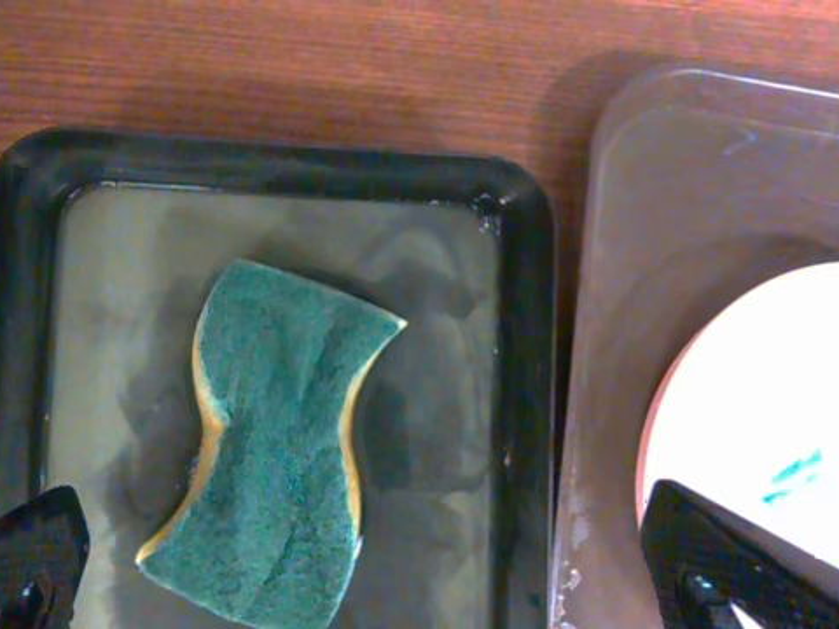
Q: What's the forward offset of the sponge near (277,444) from the fingertips along the tool axis?
A: about 0.084 meters
Q: Left/right offset of the sponge near (277,444) with respect to the end effector?
A: left by 0.030 meters
Q: How far away does the black tray near (14,352) sit from the point where this was shot?
A: about 0.195 meters
